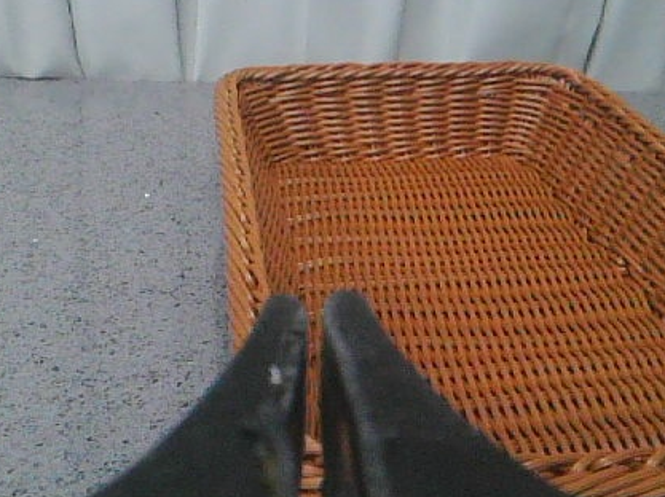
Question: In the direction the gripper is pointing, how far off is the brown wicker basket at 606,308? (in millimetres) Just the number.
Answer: 232

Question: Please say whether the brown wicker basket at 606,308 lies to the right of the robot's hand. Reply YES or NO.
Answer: YES

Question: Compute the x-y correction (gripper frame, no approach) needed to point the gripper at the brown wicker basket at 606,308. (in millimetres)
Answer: right: 145; down: 126

